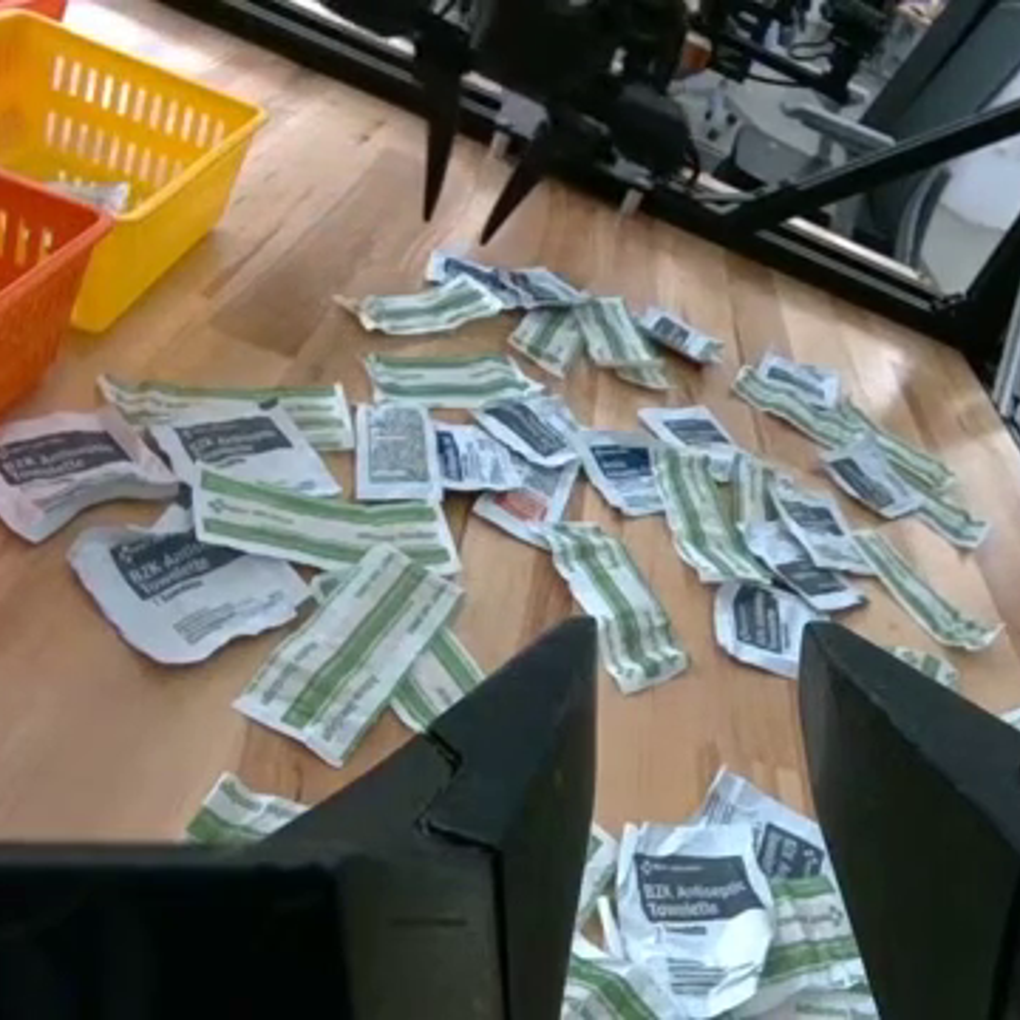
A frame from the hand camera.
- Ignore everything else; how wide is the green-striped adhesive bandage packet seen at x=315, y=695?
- I'd put it at 3.4 centimetres.
